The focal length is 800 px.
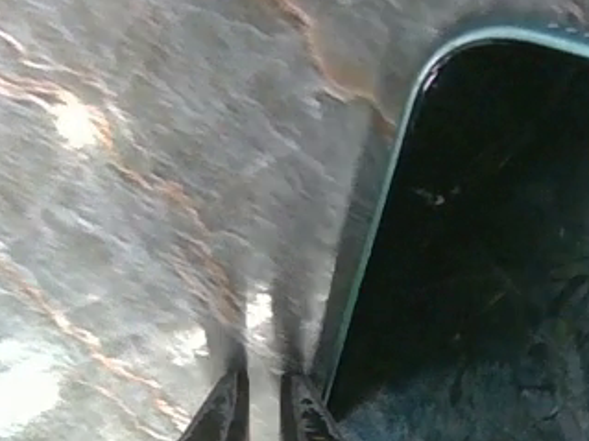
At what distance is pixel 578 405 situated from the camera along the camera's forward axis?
5.34 inches

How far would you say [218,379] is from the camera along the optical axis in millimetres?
146

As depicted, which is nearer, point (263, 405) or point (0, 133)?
point (0, 133)

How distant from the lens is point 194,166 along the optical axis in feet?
0.393

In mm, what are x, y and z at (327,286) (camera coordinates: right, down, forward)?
(5, 11, 135)

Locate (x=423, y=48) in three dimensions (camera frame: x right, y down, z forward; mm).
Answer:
(17, -23, 112)

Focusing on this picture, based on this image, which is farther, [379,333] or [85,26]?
[379,333]

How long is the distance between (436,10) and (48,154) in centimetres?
5.8

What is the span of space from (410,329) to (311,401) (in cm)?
2.1

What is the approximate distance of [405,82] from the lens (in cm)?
11.5

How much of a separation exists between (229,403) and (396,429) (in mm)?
35

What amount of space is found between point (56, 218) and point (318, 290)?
0.045 metres

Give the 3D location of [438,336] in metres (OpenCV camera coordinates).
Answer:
(0.024, 0.020, 0.133)

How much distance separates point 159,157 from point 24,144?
0.020m

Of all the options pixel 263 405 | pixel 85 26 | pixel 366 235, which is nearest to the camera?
pixel 85 26

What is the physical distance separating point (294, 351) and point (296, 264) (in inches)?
0.79

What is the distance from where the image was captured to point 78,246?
127 mm

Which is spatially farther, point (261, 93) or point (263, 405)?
point (263, 405)

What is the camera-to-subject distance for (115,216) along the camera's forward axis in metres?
0.124

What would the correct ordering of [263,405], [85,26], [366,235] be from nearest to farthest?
[85,26], [366,235], [263,405]

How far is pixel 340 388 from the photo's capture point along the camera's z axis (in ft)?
0.465

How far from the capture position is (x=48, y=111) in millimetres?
114

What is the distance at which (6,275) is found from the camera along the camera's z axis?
0.130m
